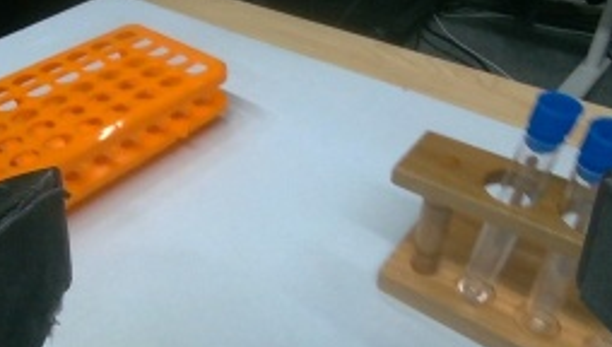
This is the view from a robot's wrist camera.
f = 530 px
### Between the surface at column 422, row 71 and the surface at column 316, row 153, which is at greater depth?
The surface at column 422, row 71

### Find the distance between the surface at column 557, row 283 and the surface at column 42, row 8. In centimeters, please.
Around 133.5 cm

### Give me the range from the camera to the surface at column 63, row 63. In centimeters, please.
Around 38.6 cm

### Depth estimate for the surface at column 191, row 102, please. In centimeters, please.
Around 38.8 cm

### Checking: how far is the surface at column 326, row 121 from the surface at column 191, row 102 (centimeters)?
Around 10.4 cm

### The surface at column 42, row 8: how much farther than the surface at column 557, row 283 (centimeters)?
Around 99.8 cm

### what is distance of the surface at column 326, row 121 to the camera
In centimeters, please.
Around 40.5 cm

